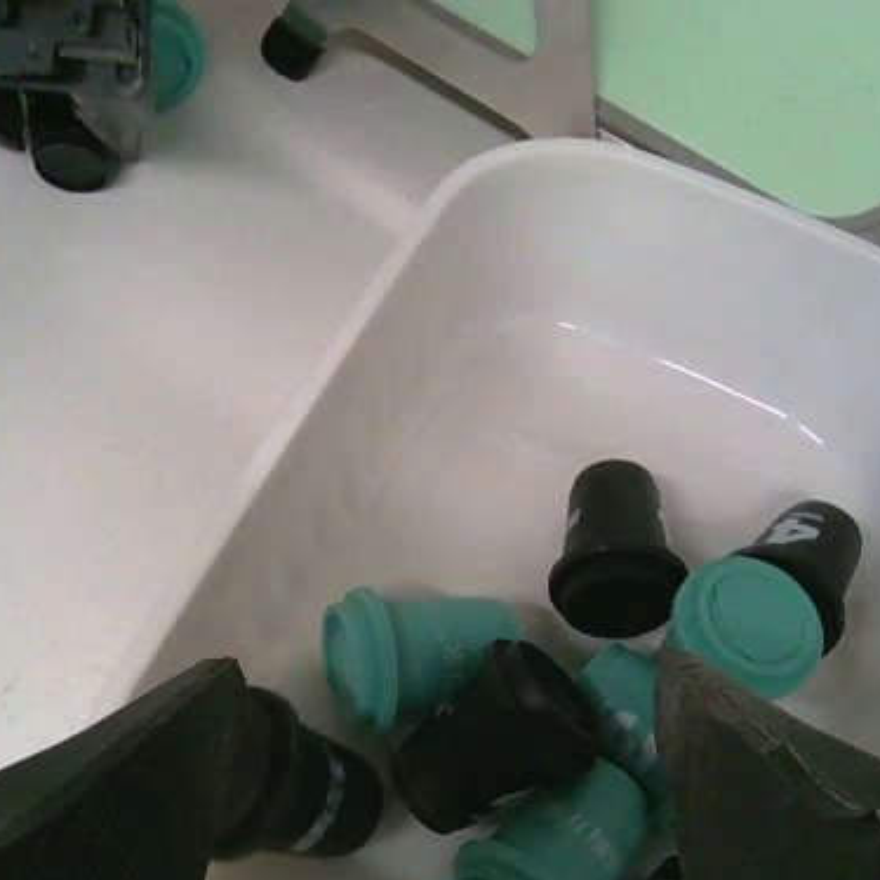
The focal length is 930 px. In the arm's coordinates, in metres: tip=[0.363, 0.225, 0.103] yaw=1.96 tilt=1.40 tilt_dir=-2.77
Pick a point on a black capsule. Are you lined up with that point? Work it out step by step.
Black capsule: pixel (318, 803)
Where the gripper would land if it went straight down: (388, 805)
Offset right in the picture ≈ -0.015 m
Offset up in the picture ≈ -0.005 m
Picture right, in the arm's axes = (cos(yaw), sin(yaw)) = (cos(1.96), sin(1.96)) = (-0.379, 0.925)
Picture up, in the arm's axes = (-sin(yaw), cos(yaw)) = (-0.925, -0.379)
Move = offset right × picture right + offset up × picture up = -0.015 × (-0.379, 0.925) + (-0.005) × (-0.925, -0.379) = (0.010, -0.012) m
Goal = tip + move = (0.363, 0.225) + (0.010, -0.012) = (0.373, 0.213) m
Distance to move = √(0.010² + (-0.012)²) = 0.016 m
Lined up (within 0.02 m)? 0.016 < 0.02, so yes
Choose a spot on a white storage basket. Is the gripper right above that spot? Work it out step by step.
White storage basket: pixel (464, 224)
Where the gripper would land if it went straight down: (388, 805)
Offset right in the picture ≈ 0.013 m
Offset up in the picture ≈ 0.148 m
Picture right, in the arm's axes = (cos(yaw), sin(yaw)) = (cos(1.96), sin(1.96)) = (-0.379, 0.925)
Picture up, in the arm's axes = (-sin(yaw), cos(yaw)) = (-0.925, -0.379)
Move = offset right × picture right + offset up × picture up = 0.013 × (-0.379, 0.925) + 0.148 × (-0.925, -0.379) = (-0.142, -0.044) m
Goal = tip + move = (0.363, 0.225) + (-0.142, -0.044) = (0.221, 0.181) m
Distance to move = √((-0.142)² + (-0.044)²) = 0.149 m
Lined up (within 0.02 m)? 0.149 ≥ 0.02, so no
